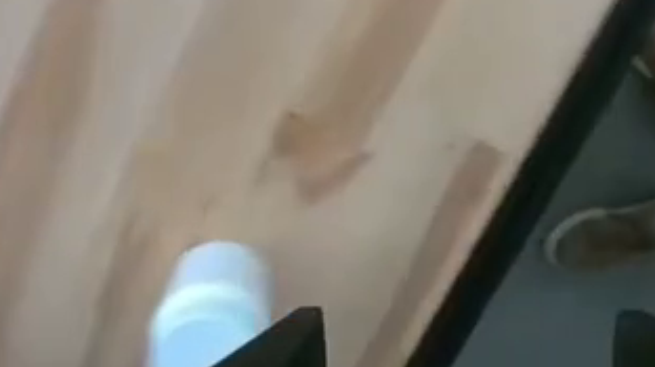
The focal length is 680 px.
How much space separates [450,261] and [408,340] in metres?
0.042

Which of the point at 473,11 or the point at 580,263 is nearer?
the point at 473,11

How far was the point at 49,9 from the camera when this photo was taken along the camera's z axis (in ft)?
0.850

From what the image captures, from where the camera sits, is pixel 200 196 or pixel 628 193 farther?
pixel 628 193

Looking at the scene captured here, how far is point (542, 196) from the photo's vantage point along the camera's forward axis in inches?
11.47

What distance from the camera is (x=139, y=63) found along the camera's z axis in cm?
26.6

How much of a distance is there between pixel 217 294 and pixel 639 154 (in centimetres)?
108.2

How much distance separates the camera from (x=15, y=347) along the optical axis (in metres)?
0.287

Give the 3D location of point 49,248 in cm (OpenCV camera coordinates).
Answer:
(-10.7, 2.6, 27.9)

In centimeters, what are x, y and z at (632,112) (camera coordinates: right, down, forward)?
(52.5, -12.4, 112.1)

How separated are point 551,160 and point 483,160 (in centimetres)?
3.1

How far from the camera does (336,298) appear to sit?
0.295m

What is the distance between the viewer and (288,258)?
289 millimetres

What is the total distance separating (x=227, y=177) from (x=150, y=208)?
0.033m

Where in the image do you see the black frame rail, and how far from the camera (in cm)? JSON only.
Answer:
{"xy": [527, 191], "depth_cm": 29.1}

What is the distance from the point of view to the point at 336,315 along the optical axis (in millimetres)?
297

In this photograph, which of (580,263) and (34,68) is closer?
(34,68)

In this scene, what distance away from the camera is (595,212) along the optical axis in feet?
3.771
